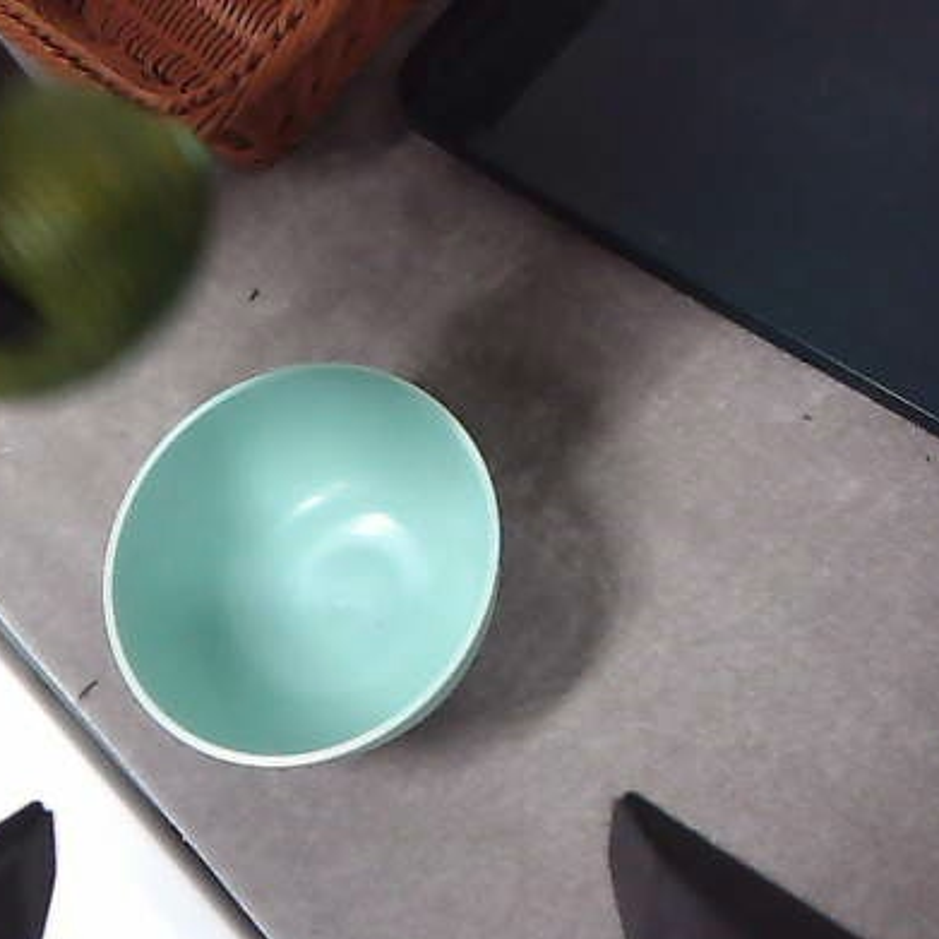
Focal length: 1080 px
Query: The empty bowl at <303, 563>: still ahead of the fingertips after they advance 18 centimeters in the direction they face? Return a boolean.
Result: true
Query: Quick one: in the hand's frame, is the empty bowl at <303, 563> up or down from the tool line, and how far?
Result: down by 5.5 centimeters
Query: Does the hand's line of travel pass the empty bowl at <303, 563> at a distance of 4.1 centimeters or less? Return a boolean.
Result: false
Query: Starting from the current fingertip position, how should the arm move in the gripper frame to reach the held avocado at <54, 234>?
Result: left by 4.1 centimeters, up by 6.1 centimeters and forward by 6.2 centimeters
